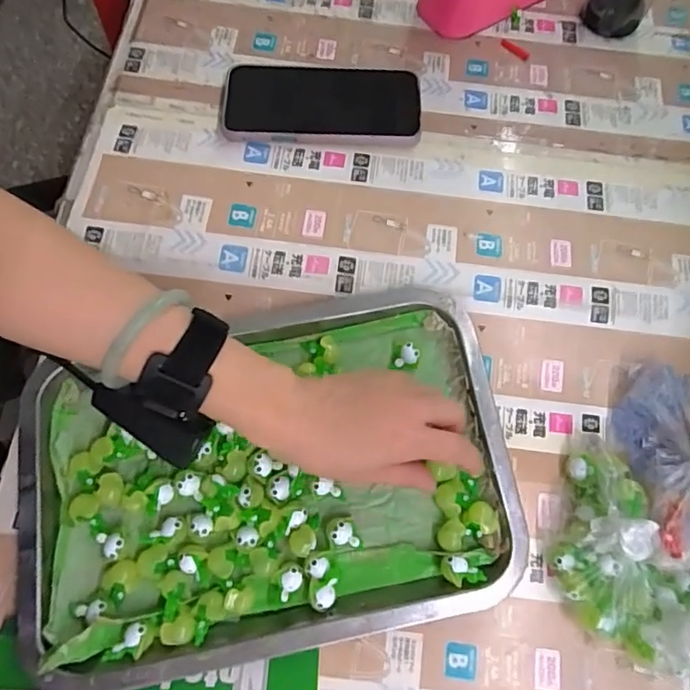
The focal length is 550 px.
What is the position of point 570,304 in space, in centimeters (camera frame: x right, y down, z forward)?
(16.9, -3.0, 40.2)

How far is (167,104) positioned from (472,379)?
33.7 centimetres

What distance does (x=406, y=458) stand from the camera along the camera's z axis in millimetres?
322

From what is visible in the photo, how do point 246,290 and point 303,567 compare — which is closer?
point 303,567

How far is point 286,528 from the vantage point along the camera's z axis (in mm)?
358

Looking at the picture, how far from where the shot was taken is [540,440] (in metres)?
0.394

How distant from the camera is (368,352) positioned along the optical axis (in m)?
0.409

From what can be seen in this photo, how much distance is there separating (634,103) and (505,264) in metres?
0.207

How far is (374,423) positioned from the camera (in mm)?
315

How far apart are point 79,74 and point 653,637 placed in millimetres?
1683

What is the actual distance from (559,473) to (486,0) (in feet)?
1.377

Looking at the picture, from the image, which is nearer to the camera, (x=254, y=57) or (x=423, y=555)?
(x=423, y=555)

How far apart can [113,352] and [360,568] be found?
0.208m

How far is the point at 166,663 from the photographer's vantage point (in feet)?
1.098

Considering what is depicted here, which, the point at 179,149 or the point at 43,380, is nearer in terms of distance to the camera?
the point at 43,380

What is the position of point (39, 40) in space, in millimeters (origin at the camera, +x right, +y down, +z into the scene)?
(-853, -851, 1515)

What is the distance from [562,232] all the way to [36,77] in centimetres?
155.8

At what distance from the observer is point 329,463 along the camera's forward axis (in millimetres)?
322

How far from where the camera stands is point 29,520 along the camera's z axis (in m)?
0.356

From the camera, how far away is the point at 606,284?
1.325 feet

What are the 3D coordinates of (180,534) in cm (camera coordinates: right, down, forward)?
(-10.4, 12.0, 36.0)
